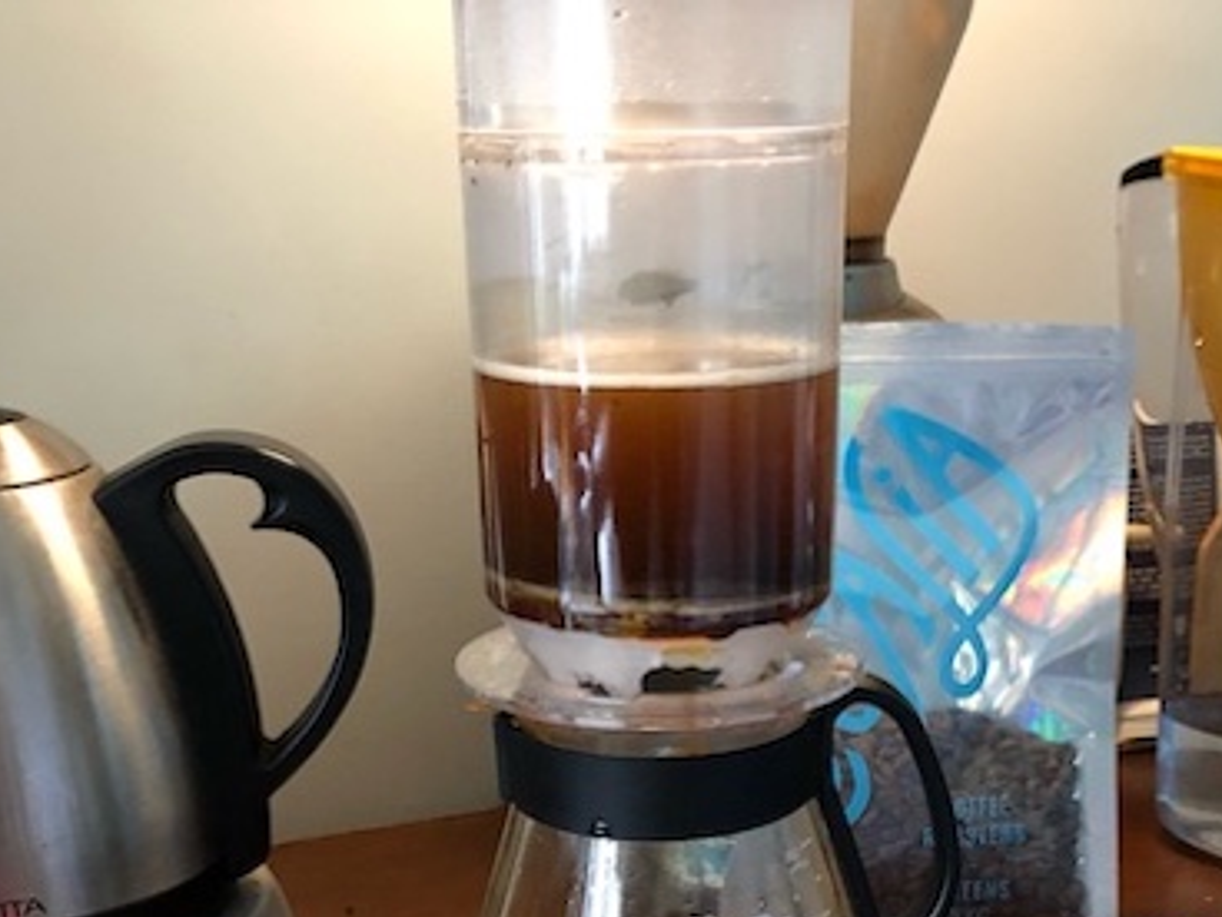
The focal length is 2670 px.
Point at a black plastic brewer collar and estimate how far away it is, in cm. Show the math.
Pixel: (662, 785)
Opposite edges: (499, 785), (828, 782)
Size in the image = √((828 − 499)² + (785 − 782)²) = 329 px
Actual size ≈ 8.8 cm
Depth = focal length × actual size / size in the image = 2670 × 8.8 / 329 = 71.4 cm
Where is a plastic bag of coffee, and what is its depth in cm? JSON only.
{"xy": [987, 616], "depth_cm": 89.5}
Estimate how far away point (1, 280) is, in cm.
95.5
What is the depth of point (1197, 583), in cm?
103.6
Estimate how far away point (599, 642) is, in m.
0.710
